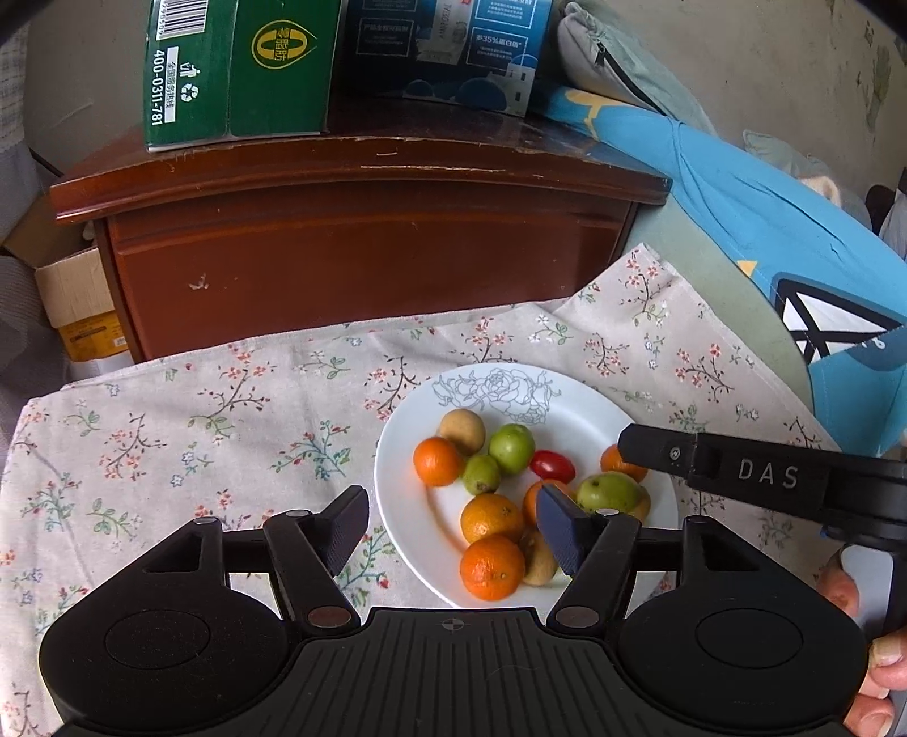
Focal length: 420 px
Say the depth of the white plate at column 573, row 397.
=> 324 mm
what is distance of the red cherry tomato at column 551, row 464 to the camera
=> 262 mm
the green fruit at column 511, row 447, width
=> 28 mm
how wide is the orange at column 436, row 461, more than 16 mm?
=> Yes
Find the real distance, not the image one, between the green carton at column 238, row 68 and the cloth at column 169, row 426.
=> 235 mm
